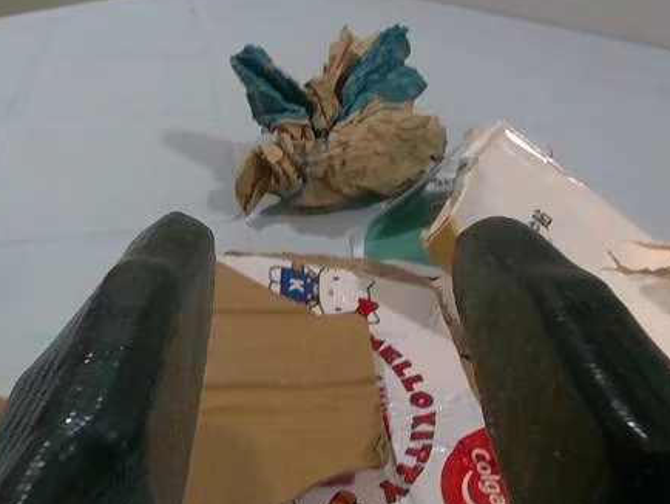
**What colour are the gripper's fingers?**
Black

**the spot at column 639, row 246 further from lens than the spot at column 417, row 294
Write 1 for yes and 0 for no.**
1

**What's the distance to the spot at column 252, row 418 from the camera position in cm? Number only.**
16.3

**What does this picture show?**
Two dark gripper fingers reach over torn cardboard, printed packaging and a crumpled ball of paper on a pale surface.

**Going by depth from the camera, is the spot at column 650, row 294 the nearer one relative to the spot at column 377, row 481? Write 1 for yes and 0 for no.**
0

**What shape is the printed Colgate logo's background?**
Round

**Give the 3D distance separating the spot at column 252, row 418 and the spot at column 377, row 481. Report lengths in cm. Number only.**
3.5

